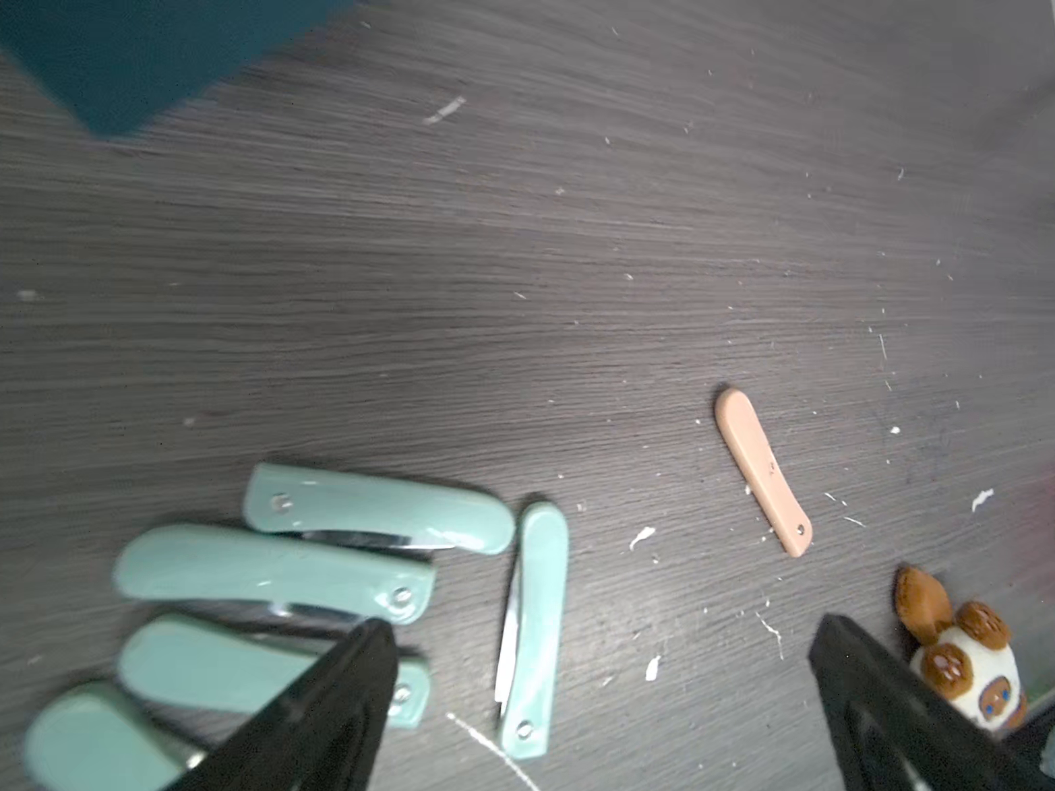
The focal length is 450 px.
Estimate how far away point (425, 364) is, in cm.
19.5
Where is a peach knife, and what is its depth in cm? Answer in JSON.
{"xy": [764, 472], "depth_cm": 25.5}
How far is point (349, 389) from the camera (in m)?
0.18
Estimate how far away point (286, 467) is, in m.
0.17
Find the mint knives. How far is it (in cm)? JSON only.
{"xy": [371, 514], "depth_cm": 17.4}
